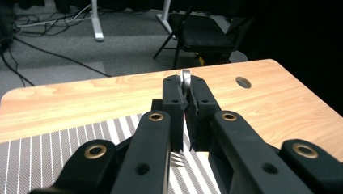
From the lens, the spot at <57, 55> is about 135 cm away.
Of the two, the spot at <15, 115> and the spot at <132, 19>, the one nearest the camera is the spot at <15, 115>.
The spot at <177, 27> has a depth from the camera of 106 cm.
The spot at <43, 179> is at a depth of 24 cm.
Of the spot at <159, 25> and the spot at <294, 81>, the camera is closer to the spot at <294, 81>.
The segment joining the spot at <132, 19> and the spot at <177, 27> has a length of 118 cm.
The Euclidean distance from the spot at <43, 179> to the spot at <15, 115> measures 13 cm.
